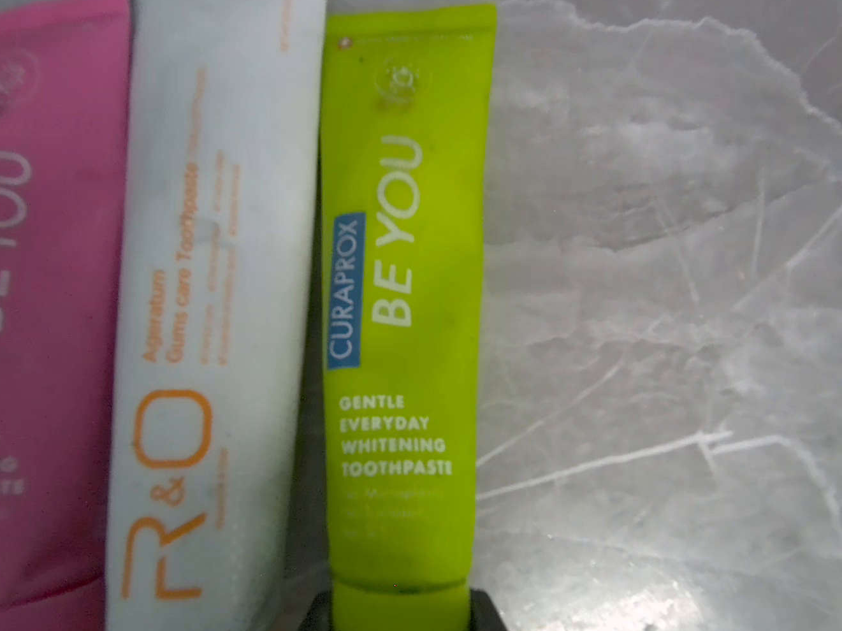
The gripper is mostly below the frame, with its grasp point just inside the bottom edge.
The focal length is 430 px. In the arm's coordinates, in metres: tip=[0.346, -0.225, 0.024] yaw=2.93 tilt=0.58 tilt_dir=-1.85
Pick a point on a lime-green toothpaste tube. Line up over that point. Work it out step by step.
Lime-green toothpaste tube: at (401, 316)
Going straight down, the gripper lands at: (413, 611)
Gap right in the image ≈ -0.004 m
Gap up in the image ≈ 0.060 m
Image right, in the arm's axes = (cos(yaw), sin(yaw)) = (cos(2.93), sin(2.93)) = (-0.978, 0.210)
Image up, in the arm's axes = (-sin(yaw), cos(yaw)) = (-0.210, -0.978)
Move = gap right * image right + gap up * image up = -0.004 * (-0.978, 0.210) + 0.060 * (-0.210, -0.978) = (-0.009, -0.060) m
Target = tip + move = (0.346, -0.225) + (-0.009, -0.060) = (0.337, -0.285) m
Length of the move = sqrt((-0.009)^2 + (-0.060)^2) = 0.061 m
Already lined up (within 0.02 m)? 0.061 >= 0.02, so no
